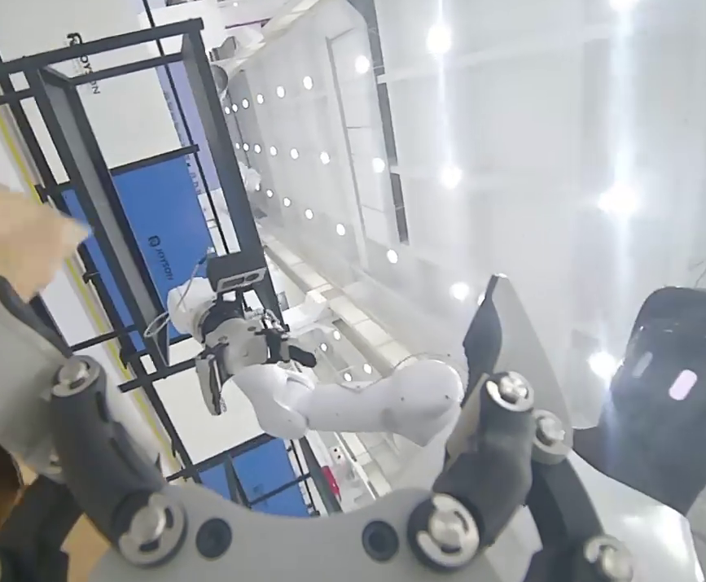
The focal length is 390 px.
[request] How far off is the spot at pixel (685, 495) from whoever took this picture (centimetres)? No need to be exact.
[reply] ~49 cm
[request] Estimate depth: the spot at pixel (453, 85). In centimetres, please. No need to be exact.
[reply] ~482 cm
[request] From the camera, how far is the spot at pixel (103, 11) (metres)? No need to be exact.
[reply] ~2.06 m
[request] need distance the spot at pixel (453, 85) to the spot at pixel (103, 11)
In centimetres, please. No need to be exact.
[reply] ~400 cm
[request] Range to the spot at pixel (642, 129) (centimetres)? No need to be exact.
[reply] ~389 cm
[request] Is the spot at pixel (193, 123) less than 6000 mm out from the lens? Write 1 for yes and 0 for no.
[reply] 1
